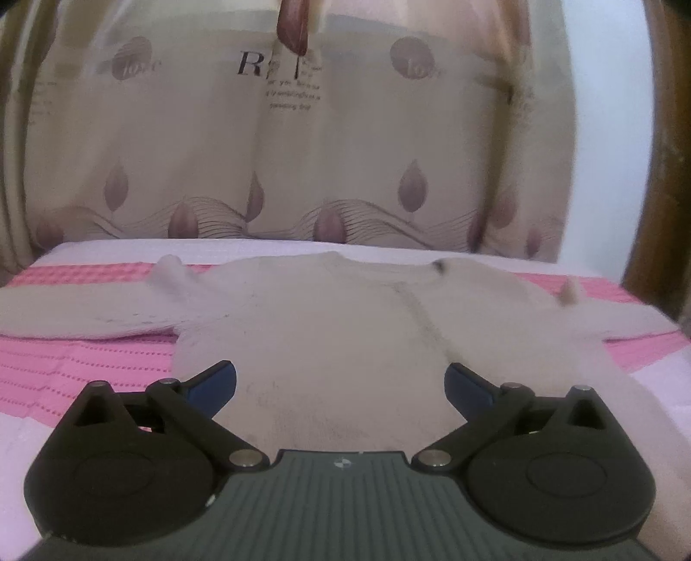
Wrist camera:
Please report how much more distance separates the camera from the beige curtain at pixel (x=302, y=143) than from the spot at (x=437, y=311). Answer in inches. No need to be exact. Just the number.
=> 5
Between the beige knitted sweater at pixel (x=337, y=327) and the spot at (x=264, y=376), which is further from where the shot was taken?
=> beige knitted sweater at pixel (x=337, y=327)
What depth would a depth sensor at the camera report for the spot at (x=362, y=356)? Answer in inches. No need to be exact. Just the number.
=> 10
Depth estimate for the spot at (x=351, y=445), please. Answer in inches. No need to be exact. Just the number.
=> 7
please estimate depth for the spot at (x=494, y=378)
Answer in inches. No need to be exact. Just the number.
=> 10
